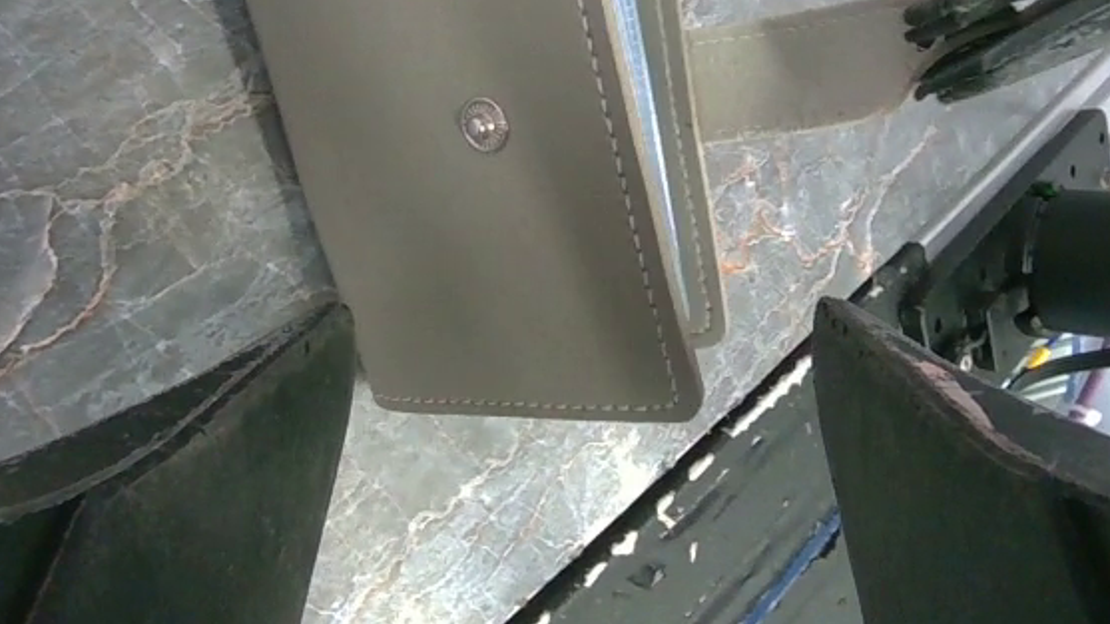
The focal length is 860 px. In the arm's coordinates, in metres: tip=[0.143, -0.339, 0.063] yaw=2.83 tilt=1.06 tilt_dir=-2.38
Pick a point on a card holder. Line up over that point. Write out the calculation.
Card holder: at (481, 72)
Spot straight below the gripper: (580, 323)
Error right in the picture ~ -0.022 m
Error up in the picture ~ 0.041 m
Picture right, in the arm's axes = (cos(yaw), sin(yaw)) = (cos(2.83), sin(2.83)) = (-0.952, 0.307)
Picture up, in the arm's axes = (-sin(yaw), cos(yaw)) = (-0.307, -0.952)
Move = error right * picture right + error up * picture up = -0.022 * (-0.952, 0.307) + 0.041 * (-0.307, -0.952) = (0.008, -0.046) m
Target = tip + move = (0.143, -0.339) + (0.008, -0.046) = (0.151, -0.385) m
Length of the move = sqrt(0.008**2 + (-0.046)**2) = 0.047 m
Lined up to begin with (within 0.02 m)? 0.047 >= 0.02, so no
